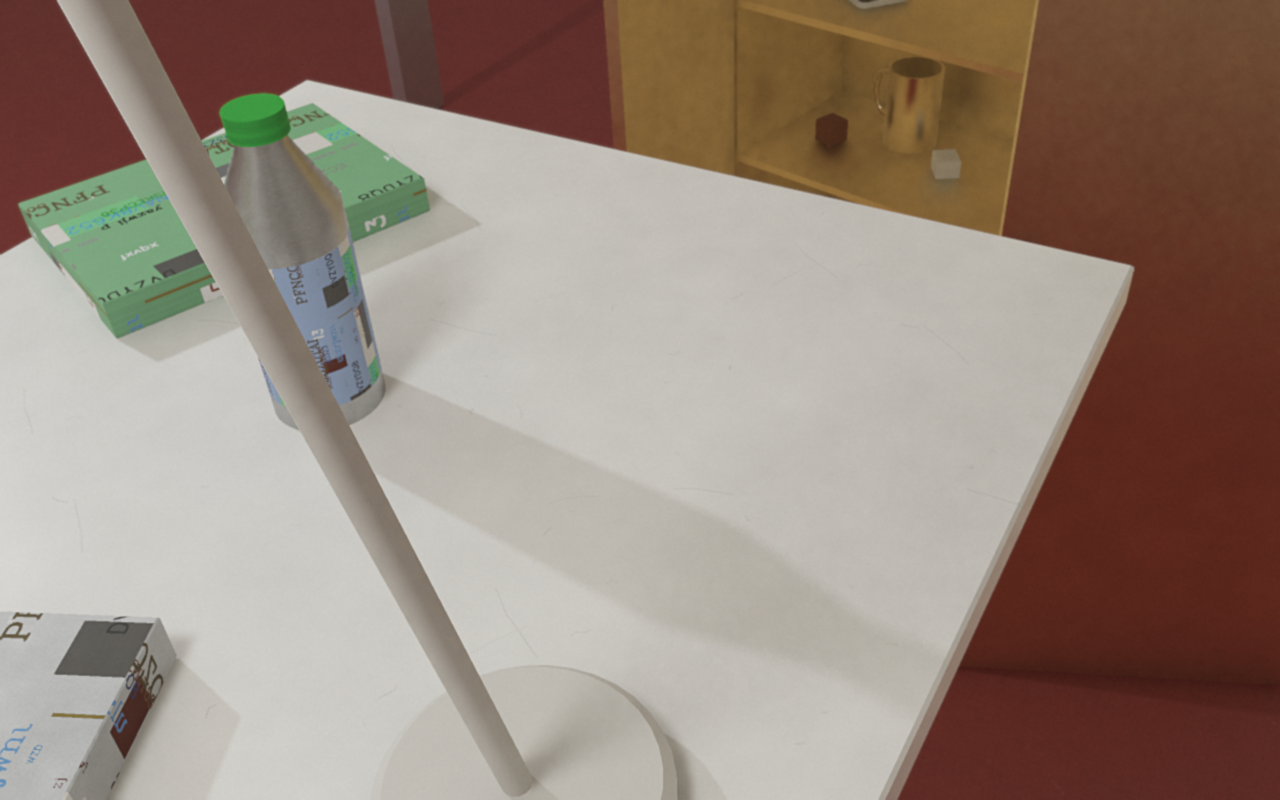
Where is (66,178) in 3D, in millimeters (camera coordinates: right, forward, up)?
(-1300, 2742, 502)

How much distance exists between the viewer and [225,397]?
68.2cm

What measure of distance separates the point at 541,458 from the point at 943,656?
0.227 meters

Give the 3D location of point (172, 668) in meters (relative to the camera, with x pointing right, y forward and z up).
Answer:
(-0.205, 0.531, -0.118)

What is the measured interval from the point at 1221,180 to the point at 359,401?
83.1 cm

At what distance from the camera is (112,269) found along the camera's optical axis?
746 mm

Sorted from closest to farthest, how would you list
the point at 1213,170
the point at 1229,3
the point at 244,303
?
the point at 244,303 < the point at 1229,3 < the point at 1213,170

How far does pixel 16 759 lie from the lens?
0.466 meters

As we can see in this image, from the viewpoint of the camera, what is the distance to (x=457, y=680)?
15.65 inches

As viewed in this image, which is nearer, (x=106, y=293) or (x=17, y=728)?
(x=17, y=728)

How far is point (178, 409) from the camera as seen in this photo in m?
0.676

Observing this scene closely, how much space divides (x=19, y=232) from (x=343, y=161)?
2.051m

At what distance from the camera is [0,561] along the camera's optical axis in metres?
0.589

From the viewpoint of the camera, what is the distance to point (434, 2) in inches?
137.17

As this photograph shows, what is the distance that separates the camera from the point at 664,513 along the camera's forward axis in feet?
1.941

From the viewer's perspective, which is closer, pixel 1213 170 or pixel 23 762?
pixel 23 762

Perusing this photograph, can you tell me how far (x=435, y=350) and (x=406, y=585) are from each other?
0.359 meters

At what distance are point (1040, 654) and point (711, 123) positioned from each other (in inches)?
31.15

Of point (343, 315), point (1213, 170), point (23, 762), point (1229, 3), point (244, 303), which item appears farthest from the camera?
point (1213, 170)

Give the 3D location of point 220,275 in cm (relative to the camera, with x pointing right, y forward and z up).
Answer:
(-9.7, 27.9, 2.9)

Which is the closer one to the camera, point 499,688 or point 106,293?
point 499,688

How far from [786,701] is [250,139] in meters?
0.351

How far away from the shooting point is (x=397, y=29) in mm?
2717
